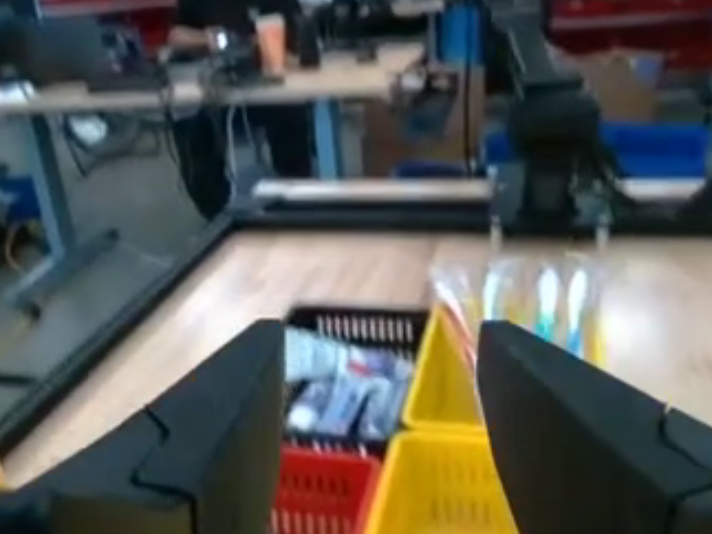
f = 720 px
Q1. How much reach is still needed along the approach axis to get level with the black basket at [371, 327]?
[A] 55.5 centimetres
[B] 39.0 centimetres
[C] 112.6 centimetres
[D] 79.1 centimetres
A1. [B]

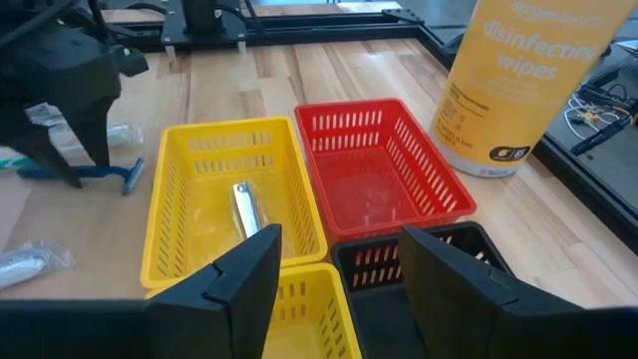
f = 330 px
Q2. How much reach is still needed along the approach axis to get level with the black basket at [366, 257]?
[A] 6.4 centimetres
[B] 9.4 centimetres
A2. [B]

